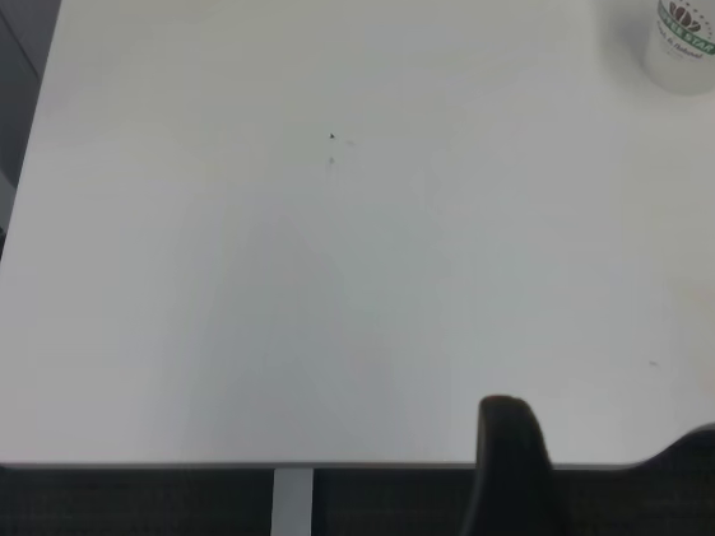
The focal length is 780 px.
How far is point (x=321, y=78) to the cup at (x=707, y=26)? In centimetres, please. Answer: 27.1 cm
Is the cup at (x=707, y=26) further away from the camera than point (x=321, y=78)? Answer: No
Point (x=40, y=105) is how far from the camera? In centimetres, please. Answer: I'd estimate 59.7 cm.
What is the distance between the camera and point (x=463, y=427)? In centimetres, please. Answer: I'd estimate 47.5 cm.
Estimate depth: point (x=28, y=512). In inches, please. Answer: Around 46.9 in.
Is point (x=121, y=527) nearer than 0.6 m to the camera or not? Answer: No
